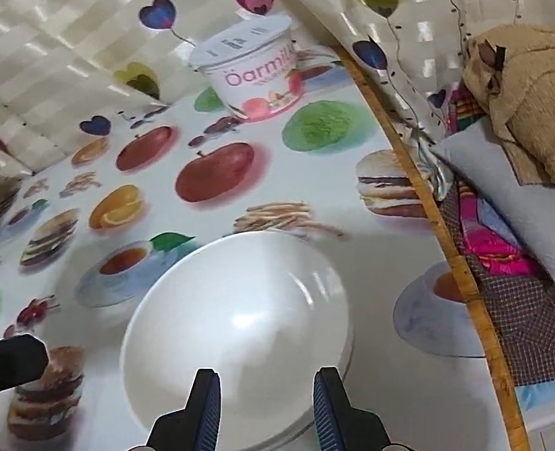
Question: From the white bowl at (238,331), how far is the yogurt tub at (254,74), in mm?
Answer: 266 mm.

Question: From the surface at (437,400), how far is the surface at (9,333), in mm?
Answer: 385 mm.

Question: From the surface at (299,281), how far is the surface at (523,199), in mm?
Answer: 377 mm.

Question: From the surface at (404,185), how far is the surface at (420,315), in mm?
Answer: 107 mm.

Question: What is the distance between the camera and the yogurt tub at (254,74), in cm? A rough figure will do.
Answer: 37 cm.

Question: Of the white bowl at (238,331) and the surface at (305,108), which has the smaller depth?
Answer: The white bowl at (238,331).

